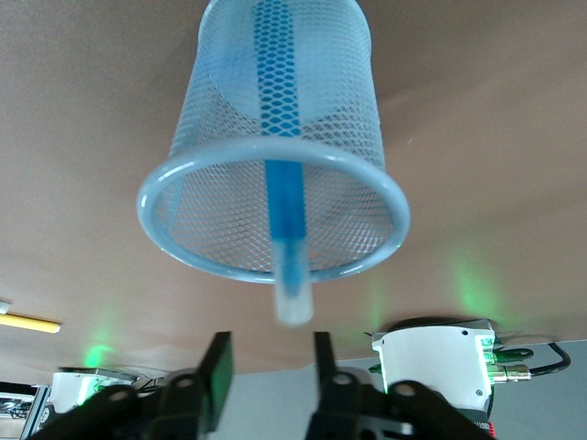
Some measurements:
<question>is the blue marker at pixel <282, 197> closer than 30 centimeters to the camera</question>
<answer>Yes</answer>
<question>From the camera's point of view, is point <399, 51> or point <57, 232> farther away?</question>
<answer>Point <57, 232></answer>
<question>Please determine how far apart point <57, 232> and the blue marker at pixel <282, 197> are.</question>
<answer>About 28.8 centimeters</answer>
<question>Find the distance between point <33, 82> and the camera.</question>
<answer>About 18.8 centimeters</answer>
